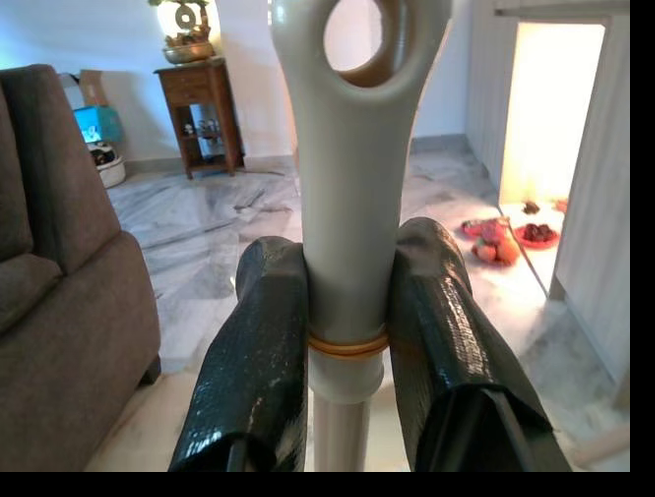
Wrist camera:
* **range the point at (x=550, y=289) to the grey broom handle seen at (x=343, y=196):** 52.1 in
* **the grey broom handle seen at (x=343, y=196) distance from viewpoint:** 2.9 in
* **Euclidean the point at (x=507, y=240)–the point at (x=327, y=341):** 56.2 in
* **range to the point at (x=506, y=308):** 46.9 in
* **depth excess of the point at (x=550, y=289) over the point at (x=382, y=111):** 44.4 in
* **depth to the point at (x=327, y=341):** 3.6 in
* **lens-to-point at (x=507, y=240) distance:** 53.8 in
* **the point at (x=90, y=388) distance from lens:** 32.2 in
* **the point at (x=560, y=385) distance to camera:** 37.0 in
